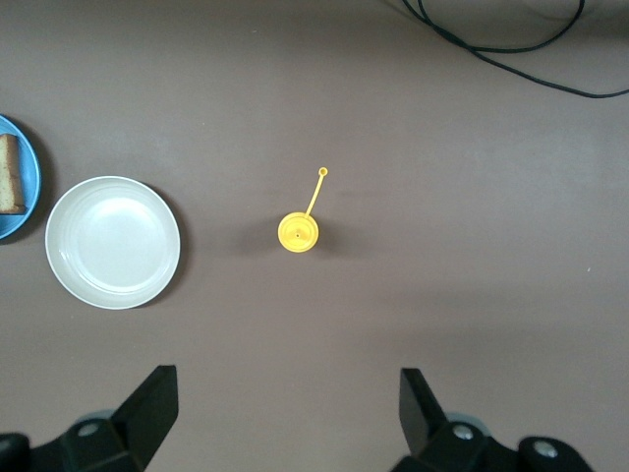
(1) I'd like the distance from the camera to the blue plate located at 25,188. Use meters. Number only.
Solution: 0.568
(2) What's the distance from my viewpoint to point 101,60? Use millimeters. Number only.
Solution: 565
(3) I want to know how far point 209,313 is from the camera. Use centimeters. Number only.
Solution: 59.8
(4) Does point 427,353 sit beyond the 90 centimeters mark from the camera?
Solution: Nope
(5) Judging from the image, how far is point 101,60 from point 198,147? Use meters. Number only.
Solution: 0.191
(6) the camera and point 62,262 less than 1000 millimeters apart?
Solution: Yep
